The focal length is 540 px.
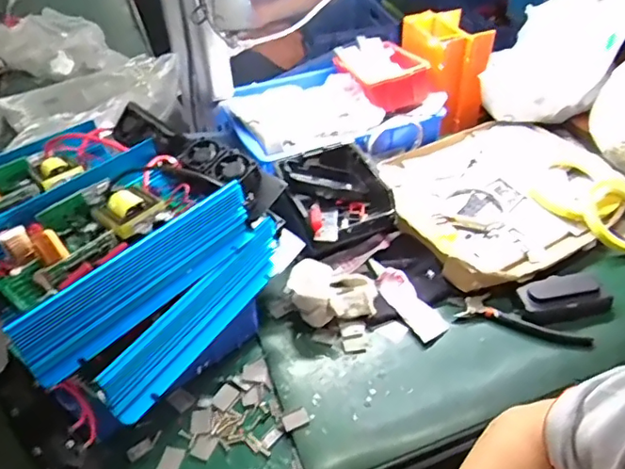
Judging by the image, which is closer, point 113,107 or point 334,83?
point 113,107

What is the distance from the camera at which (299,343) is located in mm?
599

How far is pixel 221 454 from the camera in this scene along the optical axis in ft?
1.70

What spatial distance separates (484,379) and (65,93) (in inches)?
30.93

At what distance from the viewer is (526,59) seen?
88.1 cm

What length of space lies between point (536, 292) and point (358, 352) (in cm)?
20.9

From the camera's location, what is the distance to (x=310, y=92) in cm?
80.9

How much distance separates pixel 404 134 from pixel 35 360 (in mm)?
542

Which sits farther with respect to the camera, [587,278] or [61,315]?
[587,278]

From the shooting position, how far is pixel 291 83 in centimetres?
81.6

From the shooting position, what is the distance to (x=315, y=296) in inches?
22.96

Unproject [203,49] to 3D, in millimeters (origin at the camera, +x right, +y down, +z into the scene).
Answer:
(-148, -252, 736)

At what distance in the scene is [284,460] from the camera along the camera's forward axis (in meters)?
0.51

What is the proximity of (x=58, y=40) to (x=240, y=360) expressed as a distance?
0.74 m

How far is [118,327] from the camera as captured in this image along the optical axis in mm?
453

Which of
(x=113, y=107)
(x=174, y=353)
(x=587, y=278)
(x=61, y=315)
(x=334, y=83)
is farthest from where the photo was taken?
(x=334, y=83)

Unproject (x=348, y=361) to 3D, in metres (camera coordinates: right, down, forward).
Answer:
(0.038, 0.132, 0.576)

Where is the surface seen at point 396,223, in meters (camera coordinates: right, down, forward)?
(0.106, -0.014, 0.676)

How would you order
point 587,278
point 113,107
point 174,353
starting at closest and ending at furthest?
point 174,353 < point 587,278 < point 113,107

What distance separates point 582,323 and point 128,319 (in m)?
0.46

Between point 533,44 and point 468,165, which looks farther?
point 533,44

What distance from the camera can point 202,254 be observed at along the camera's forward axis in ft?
1.62
